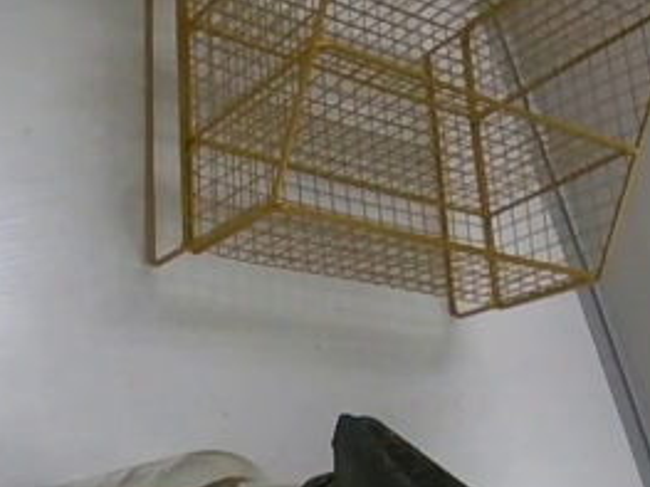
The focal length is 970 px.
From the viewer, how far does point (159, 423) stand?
20.54 inches

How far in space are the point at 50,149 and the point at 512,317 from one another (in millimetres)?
376

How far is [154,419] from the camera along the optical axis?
0.522 m

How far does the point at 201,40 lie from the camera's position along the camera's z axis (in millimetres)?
626

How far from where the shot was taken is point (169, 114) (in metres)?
0.595

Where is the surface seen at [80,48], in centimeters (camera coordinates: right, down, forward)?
(-14.5, -11.6, 57.0)

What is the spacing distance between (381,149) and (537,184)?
0.168m

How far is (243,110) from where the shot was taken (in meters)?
0.629

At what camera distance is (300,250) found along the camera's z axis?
628 millimetres

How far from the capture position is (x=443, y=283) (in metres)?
0.706

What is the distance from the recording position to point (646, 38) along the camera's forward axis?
821 millimetres

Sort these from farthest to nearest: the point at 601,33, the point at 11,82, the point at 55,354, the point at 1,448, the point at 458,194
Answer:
the point at 601,33 → the point at 458,194 → the point at 11,82 → the point at 55,354 → the point at 1,448

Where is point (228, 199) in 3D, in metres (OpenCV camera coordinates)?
(-0.060, -0.027, 0.599)

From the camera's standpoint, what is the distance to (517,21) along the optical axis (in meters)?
0.891

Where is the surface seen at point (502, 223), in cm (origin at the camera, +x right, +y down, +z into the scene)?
(13.3, -1.4, 77.2)

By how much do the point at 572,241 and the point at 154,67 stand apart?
15.70 inches

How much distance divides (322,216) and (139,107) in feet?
0.430

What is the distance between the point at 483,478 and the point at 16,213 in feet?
1.198

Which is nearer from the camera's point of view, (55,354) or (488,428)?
(55,354)

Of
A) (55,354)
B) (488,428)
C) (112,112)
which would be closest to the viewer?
(55,354)

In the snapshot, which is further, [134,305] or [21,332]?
[134,305]

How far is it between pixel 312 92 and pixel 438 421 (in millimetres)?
239

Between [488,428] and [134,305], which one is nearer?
[134,305]
